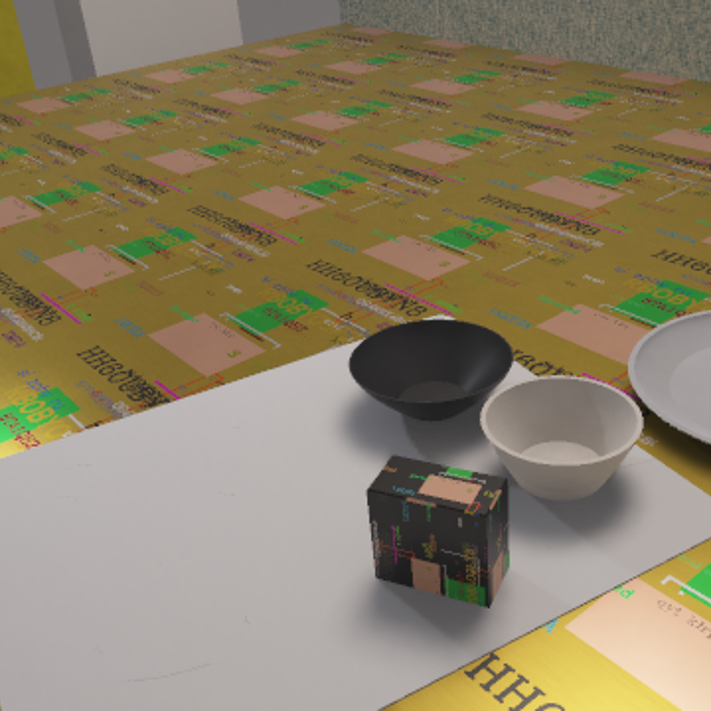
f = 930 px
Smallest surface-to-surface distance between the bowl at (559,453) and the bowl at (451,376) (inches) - 0.4 in
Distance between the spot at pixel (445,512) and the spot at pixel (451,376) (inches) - 8.1 in
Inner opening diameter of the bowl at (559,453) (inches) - 3.3 in
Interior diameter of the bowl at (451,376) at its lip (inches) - 4.0 in
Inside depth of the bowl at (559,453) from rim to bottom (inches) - 1.3 in
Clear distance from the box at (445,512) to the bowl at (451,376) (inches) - 3.2 in
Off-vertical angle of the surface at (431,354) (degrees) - 45°
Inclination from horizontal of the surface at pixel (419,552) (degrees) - 90°
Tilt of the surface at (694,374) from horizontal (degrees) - 0°
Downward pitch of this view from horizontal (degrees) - 29°
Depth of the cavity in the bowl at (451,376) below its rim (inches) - 1.2 in
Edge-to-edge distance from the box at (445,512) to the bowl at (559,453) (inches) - 1.6 in
